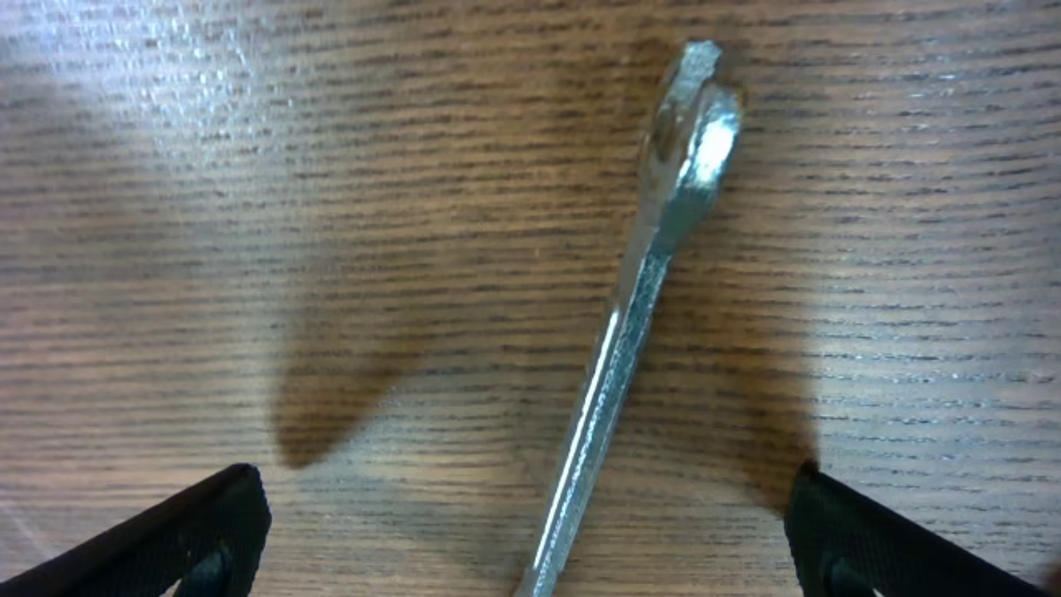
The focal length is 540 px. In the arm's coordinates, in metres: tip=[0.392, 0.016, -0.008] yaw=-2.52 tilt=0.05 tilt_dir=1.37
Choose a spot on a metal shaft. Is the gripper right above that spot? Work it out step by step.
Metal shaft: at (690, 138)
Spot straight below the gripper: (525, 471)
Offset right in the image ~ 0.021 m
Offset up in the image ~ 0.061 m
Image right, in the arm's axes = (cos(yaw), sin(yaw)) = (cos(-2.52), sin(-2.52)) = (-0.813, -0.582)
Image up, in the arm's axes = (-sin(yaw), cos(yaw)) = (0.582, -0.813)
Move = offset right * image right + offset up * image up = 0.021 * (-0.813, -0.582) + 0.061 * (0.582, -0.813) = (0.018, -0.062) m
New position = tip + move = (0.392, 0.016) + (0.018, -0.062) = (0.410, -0.046) m
Distance to move = sqrt(0.018**2 + (-0.062)**2) = 0.065 m
Lined up (within 0.02 m)? 0.065 >= 0.02, so no
